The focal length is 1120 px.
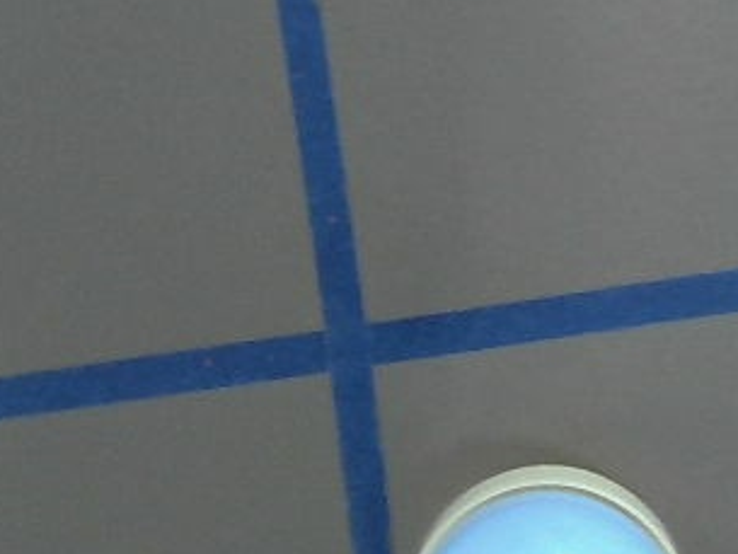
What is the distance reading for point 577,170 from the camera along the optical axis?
255mm

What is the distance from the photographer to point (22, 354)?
277 millimetres

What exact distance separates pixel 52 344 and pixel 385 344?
0.260 feet

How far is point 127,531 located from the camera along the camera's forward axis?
0.276m

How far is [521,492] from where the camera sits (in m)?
0.244

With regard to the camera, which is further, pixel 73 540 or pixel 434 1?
pixel 73 540

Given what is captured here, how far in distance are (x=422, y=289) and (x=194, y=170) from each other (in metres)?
0.061

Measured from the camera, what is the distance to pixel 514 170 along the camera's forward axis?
0.257 metres

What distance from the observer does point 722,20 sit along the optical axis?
0.247 meters

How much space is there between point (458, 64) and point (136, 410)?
11.1 centimetres

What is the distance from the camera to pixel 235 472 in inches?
10.68

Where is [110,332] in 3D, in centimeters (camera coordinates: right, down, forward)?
(-6.0, 1.3, 27.4)

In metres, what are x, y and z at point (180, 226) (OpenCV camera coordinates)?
(-0.044, -0.012, 0.270)

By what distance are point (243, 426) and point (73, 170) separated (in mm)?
73

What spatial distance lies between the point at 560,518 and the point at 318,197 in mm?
91

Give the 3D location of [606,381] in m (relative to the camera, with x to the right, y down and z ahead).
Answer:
(0.055, 0.024, 0.257)

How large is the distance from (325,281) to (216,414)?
40 millimetres

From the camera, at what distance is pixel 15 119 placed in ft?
0.898

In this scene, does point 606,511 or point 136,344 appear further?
point 136,344

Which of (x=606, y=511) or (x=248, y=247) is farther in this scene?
(x=248, y=247)

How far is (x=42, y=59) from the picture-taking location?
0.272m
